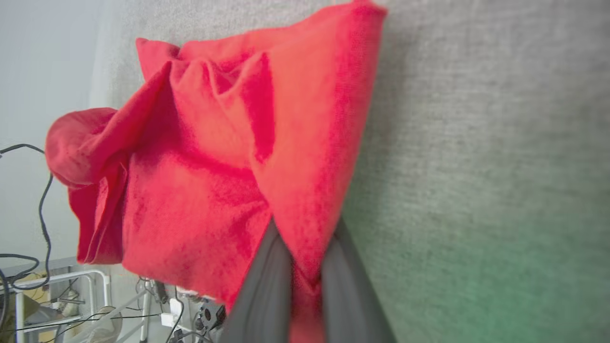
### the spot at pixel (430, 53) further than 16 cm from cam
nope

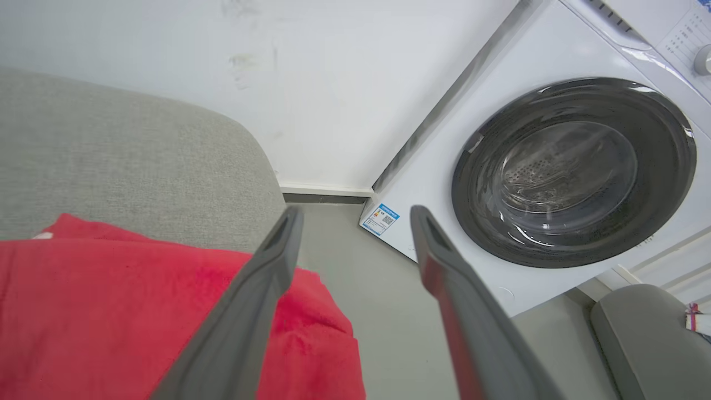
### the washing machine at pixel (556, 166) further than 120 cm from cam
nope

